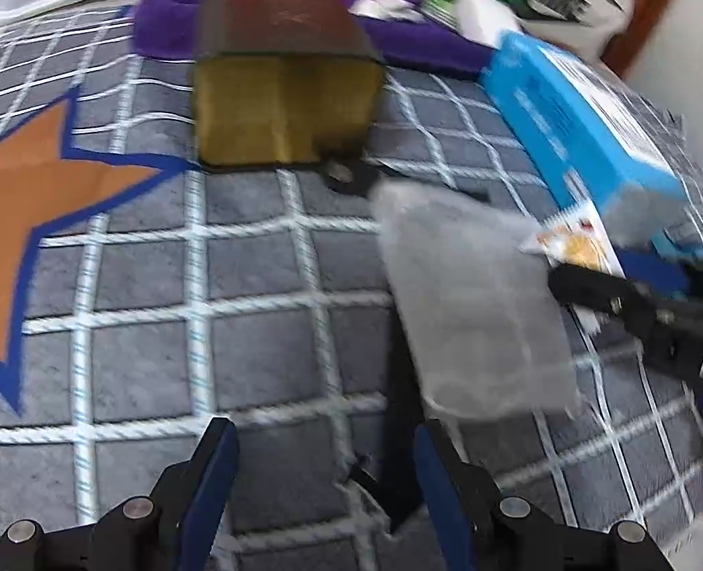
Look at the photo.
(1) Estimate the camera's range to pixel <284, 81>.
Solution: approx. 148 mm
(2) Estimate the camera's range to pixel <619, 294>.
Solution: approx. 141 mm
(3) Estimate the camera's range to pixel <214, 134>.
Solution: approx. 162 mm
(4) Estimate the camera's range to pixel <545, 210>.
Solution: approx. 223 mm
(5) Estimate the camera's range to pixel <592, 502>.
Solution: approx. 134 mm
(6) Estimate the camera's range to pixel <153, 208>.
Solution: approx. 158 mm
